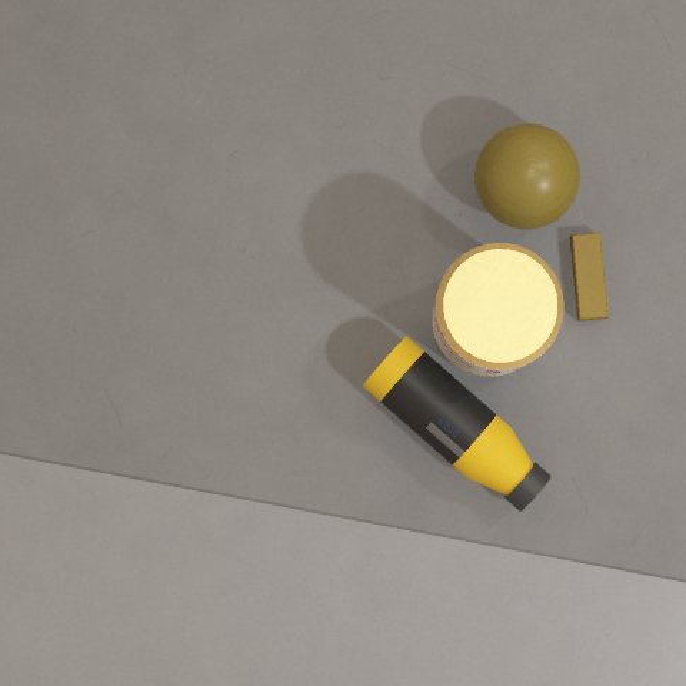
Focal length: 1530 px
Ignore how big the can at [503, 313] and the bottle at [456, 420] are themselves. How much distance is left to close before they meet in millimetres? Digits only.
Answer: 7
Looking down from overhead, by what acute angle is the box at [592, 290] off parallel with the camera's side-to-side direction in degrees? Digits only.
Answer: 85
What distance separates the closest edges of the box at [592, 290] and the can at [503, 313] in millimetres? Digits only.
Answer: 20
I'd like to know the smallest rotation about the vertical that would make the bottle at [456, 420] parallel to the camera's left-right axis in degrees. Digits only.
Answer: 41
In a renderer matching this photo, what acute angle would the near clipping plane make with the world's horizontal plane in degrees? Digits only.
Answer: 4
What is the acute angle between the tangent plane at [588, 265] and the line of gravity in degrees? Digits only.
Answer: 90
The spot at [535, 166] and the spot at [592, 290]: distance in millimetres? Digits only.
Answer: 98
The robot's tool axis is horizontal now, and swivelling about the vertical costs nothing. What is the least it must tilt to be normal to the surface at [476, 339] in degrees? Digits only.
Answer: 90
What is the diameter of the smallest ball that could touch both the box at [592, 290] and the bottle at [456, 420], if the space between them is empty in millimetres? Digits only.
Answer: 82
